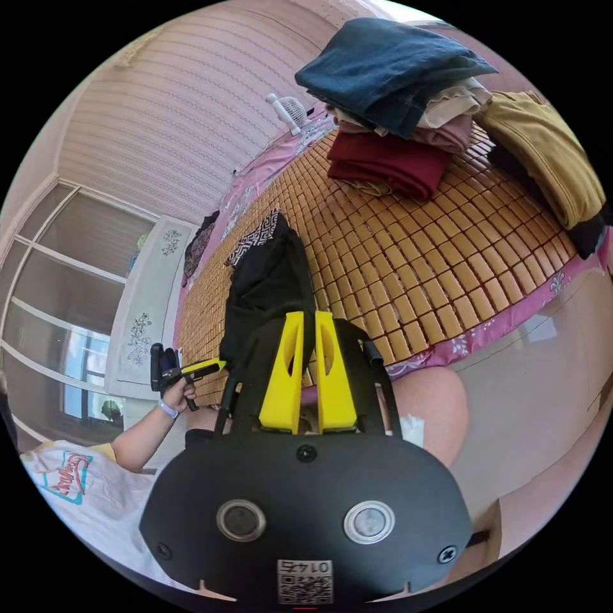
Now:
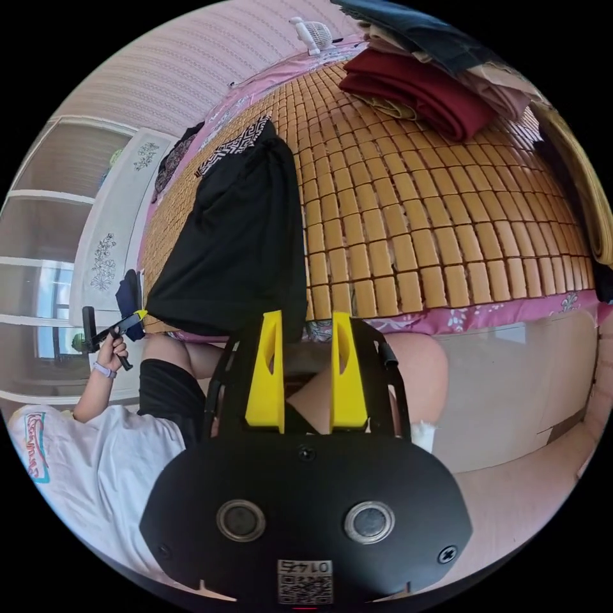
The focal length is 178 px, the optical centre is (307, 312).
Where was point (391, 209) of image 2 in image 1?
[389, 278]
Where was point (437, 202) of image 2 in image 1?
[420, 261]
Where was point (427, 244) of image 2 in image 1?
[420, 297]
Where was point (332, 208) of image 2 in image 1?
[346, 287]
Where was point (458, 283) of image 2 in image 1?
[450, 319]
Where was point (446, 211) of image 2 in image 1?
[429, 266]
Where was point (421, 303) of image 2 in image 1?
[425, 343]
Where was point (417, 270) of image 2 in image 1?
[417, 319]
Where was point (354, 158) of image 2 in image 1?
[353, 242]
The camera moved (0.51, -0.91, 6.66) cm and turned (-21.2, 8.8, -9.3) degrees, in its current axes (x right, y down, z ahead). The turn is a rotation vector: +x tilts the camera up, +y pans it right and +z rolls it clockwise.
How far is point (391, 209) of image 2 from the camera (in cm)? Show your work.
In image 1: (389, 278)
Lens distortion: too large to triangulate
Estimated depth ~ 16.9 cm
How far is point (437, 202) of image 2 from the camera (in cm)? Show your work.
In image 1: (420, 261)
Lens distortion: too large to triangulate
Estimated depth ~ 14.2 cm
